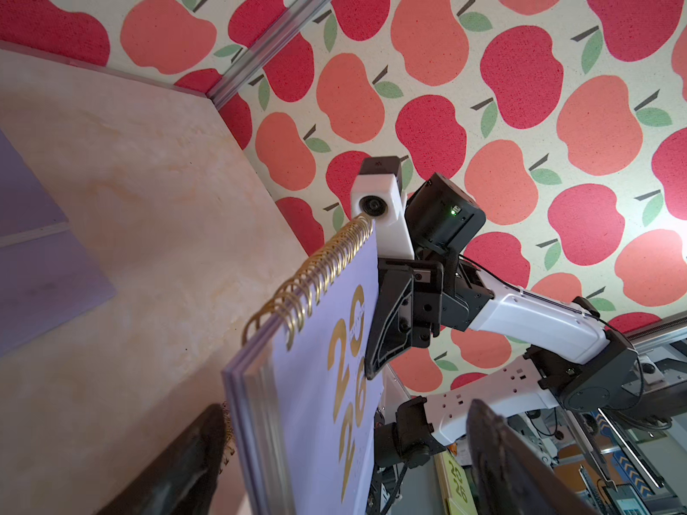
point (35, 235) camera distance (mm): 258
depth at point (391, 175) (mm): 195
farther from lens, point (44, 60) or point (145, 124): point (145, 124)
